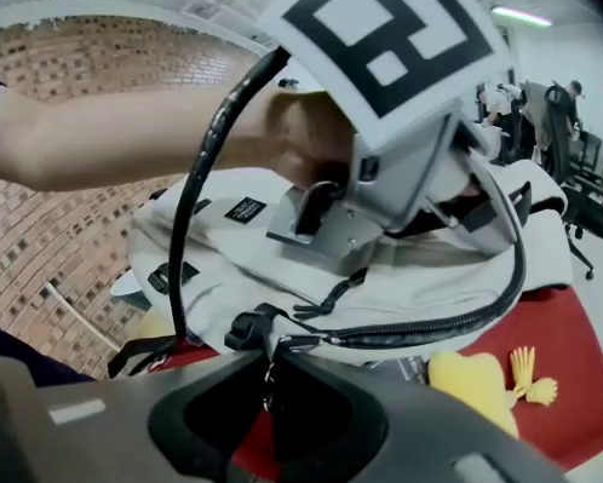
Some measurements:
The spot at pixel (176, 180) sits 44 inches from the camera.
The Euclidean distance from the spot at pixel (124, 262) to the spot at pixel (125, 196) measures 15 inches.
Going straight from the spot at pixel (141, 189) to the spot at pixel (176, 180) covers 11 inches.
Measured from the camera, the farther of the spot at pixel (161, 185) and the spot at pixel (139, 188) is the spot at pixel (161, 185).
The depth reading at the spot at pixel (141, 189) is 34 inches.
